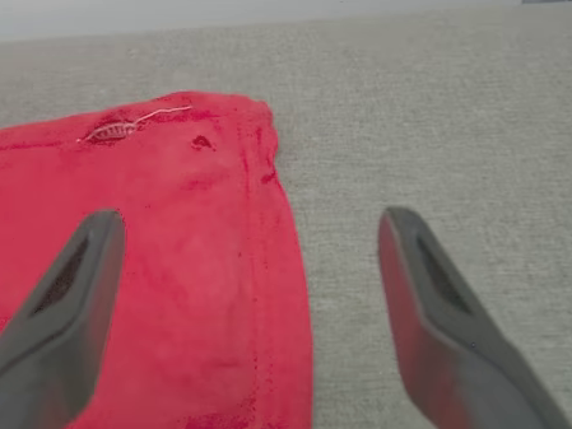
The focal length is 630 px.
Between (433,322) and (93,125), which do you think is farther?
(93,125)

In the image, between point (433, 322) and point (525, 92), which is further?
point (525, 92)

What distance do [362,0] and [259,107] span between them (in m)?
0.296

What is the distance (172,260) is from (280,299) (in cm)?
4.0

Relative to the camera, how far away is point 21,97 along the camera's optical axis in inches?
11.81

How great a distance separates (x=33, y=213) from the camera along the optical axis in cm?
23.8

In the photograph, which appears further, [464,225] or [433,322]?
[464,225]

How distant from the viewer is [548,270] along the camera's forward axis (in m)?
0.218

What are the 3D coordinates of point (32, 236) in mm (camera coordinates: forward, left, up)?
(230, 94, -8)

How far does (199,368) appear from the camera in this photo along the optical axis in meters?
0.195

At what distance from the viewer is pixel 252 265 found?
0.220m

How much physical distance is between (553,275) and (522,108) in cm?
9.1

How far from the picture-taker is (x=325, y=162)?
25.5 cm

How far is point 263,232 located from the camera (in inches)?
9.03

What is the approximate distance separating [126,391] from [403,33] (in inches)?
9.00

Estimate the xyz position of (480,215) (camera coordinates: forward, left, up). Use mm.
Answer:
(235, -71, 0)

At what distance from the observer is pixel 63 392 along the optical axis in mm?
81
